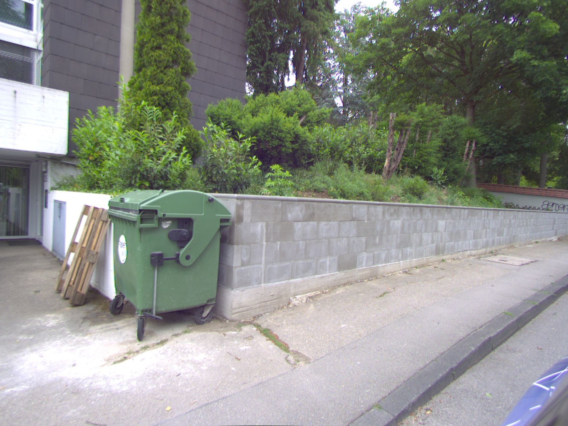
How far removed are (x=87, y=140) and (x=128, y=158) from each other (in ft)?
10.3

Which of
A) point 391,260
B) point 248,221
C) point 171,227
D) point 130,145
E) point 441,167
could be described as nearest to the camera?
point 171,227

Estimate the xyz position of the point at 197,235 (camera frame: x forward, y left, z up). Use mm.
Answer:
(3536, 875, -225)

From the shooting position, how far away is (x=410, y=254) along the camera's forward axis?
7001 mm

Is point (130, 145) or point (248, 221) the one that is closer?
point (248, 221)

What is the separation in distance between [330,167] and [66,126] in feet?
20.2

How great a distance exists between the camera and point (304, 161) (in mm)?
9357

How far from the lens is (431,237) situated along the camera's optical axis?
7.58m

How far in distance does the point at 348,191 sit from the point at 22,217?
8.79 meters

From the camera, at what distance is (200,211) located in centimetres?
356

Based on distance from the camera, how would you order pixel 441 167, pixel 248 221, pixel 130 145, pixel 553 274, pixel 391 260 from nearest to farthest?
pixel 248 221 < pixel 130 145 < pixel 391 260 < pixel 553 274 < pixel 441 167

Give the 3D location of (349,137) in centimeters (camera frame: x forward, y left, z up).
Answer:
(1156, -212, 235)

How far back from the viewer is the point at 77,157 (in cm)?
790

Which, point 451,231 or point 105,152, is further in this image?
point 451,231

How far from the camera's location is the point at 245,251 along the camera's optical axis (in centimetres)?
412

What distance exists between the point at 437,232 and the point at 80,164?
25.1ft

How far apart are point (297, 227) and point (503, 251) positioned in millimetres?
8162

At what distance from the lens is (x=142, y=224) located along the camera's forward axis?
3223 millimetres

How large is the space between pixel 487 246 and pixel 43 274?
10524 millimetres

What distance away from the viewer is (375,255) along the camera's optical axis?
615 centimetres

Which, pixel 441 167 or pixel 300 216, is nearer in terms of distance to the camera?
pixel 300 216

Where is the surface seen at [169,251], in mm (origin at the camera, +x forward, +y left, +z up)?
(3448, 1144, -369)

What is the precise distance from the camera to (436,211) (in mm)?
7699
